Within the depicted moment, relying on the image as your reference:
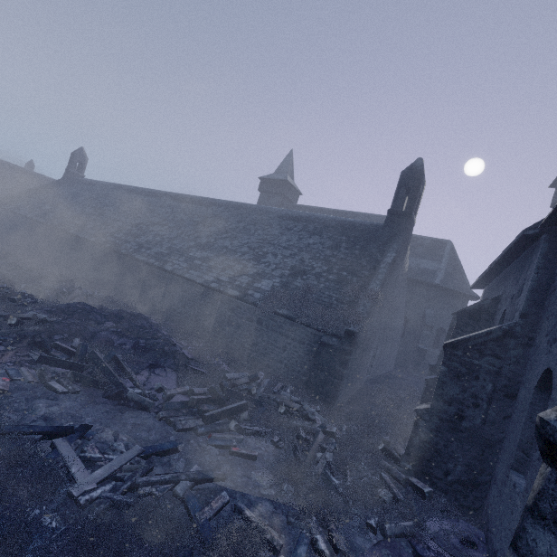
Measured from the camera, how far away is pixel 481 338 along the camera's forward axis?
23.3 ft

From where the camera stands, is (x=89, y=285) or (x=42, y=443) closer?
(x=42, y=443)

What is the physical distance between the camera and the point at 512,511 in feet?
16.4

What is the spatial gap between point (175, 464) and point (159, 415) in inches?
65.0

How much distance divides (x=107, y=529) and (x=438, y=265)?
86.7ft

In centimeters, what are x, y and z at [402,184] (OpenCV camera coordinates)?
(703, -536, 1637)

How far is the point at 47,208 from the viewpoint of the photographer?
28840 mm

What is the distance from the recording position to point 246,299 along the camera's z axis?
13.5 meters

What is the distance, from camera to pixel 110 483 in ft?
16.4

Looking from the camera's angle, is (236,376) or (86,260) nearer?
(236,376)

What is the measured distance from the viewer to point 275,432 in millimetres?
8066

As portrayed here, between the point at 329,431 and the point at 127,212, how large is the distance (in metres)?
24.6

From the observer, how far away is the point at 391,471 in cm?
746

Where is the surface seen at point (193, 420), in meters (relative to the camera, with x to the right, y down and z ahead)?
(-2.20, 3.69, 7.53)

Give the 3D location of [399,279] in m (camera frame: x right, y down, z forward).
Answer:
(7.16, 0.07, 17.22)

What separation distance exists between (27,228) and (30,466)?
31466mm

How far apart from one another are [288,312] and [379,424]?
5392mm

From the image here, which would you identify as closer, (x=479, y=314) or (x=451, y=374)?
(x=451, y=374)

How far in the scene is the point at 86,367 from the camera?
798cm

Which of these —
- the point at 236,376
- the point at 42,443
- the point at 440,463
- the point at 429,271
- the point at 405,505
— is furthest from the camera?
the point at 429,271

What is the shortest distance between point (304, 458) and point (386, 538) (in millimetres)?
2152

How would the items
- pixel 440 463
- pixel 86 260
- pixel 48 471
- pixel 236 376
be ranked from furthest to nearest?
pixel 86 260 > pixel 236 376 > pixel 440 463 > pixel 48 471

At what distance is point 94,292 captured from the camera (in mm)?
16922
